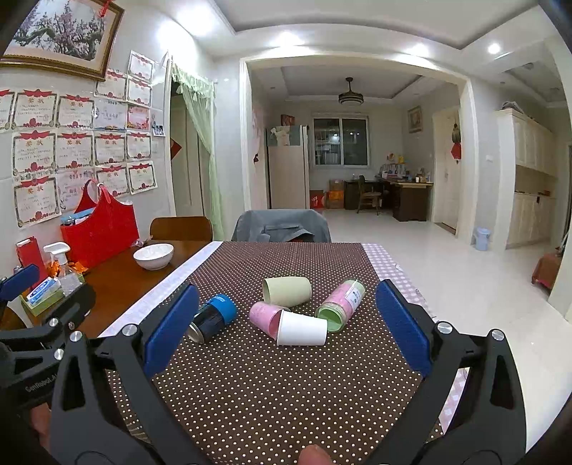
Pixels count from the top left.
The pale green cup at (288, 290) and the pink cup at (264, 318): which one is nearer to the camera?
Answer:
Pretty sure it's the pink cup.
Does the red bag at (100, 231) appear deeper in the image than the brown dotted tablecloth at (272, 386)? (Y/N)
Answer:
Y.
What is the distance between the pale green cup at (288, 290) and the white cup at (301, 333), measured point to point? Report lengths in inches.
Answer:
Around 5 inches.
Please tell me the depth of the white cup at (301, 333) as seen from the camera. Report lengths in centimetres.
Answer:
36 centimetres.
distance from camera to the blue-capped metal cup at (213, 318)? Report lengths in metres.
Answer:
Around 0.40 metres.
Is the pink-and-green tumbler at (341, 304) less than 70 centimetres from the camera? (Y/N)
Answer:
Y.
